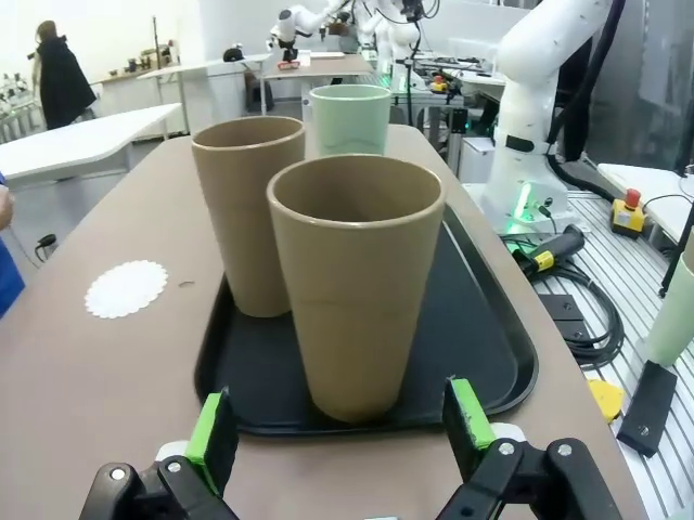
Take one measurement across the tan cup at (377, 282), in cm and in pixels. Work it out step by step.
True size: about 6.9 cm
Edge pixels: (291, 299), (427, 273)
Size in pixels = sqrt((427 - 291)^2 + (299 - 273)^2) = 138 px
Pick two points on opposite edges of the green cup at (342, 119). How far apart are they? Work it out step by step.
True size: about 7.8 cm
Edge pixels: (314, 120), (389, 119)
Size in pixels = sqrt((389 - 314)^2 + (120 - 119)^2) = 75 px
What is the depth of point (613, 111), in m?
2.98
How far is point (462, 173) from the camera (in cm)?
212.9
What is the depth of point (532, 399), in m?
0.26
